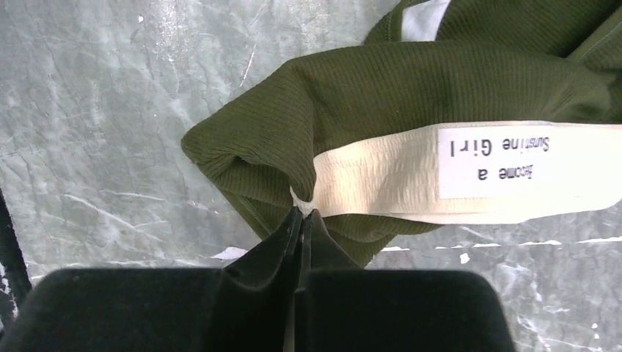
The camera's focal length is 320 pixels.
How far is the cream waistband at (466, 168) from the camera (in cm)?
13.8
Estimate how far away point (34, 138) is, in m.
0.155
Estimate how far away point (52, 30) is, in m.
0.142
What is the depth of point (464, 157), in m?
0.125
